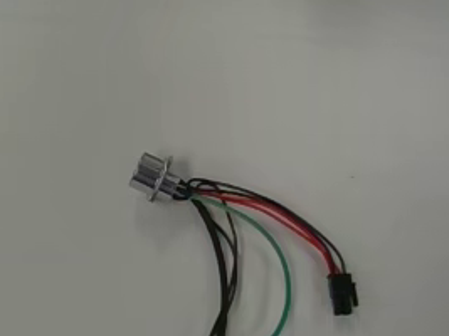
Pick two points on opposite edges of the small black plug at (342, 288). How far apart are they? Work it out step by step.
True span ≈ 2.7 cm
Edges: (340, 272), (346, 315)
Span in the image = √((346 − 340)² + (315 − 272)²) = 43 px
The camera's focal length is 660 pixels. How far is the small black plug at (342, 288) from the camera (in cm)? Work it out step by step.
Depth = focal length × true span ÷ span in the image = 660 × 2.7 ÷ 43 = 41.4 cm
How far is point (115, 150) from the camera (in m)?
0.50
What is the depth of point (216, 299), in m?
0.43
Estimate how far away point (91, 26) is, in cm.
55.8
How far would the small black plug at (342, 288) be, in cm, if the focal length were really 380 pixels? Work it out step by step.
Depth = focal length × true span ÷ span in the image = 380 × 2.7 ÷ 43 = 23.9 cm
